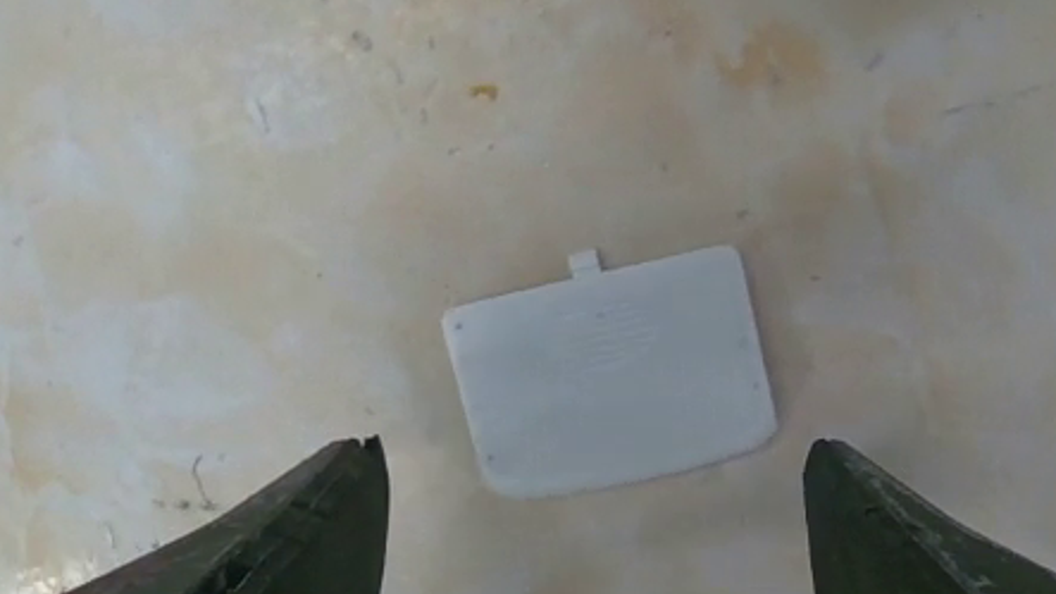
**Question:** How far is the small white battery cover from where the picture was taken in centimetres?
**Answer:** 17.0

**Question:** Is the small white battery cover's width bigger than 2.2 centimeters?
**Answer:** yes

